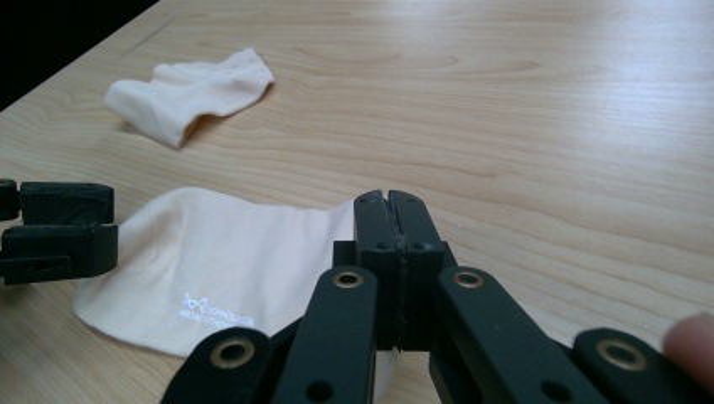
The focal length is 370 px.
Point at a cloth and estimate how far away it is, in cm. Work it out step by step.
Pixel: (197, 88)
Endpoints: (130, 121), (265, 67)
Span in the image = √((265 − 130)² + (121 − 67)²) = 145 px
Actual span ≈ 10.7 cm
Depth = focal length × actual span ÷ span in the image = 370 × 10.7 ÷ 145 = 27.3 cm
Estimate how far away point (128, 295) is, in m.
0.183
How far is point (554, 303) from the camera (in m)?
0.136
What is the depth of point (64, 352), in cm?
17.1
